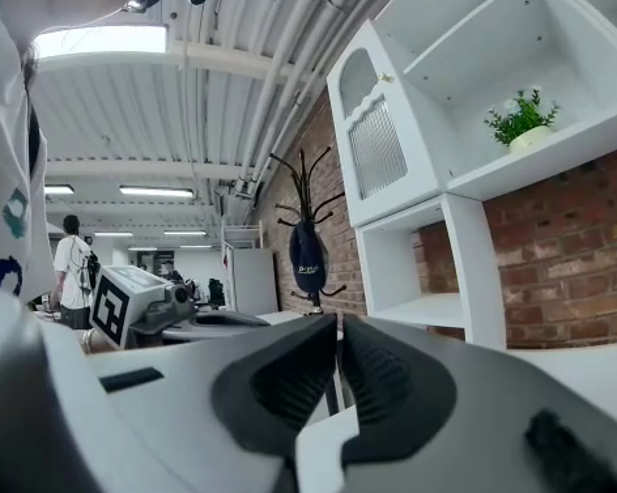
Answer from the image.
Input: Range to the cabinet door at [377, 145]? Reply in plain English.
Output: In this image, the depth of the cabinet door at [377, 145] is roughly 45.3 centimetres.
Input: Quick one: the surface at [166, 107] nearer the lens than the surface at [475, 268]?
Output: no
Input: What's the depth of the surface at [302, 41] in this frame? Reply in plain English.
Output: The range from the camera to the surface at [302, 41] is 101.9 centimetres.
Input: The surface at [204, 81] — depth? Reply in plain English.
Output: The range from the camera to the surface at [204, 81] is 145.5 centimetres.
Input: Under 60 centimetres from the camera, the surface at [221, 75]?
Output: no
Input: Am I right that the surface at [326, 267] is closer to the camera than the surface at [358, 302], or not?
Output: yes
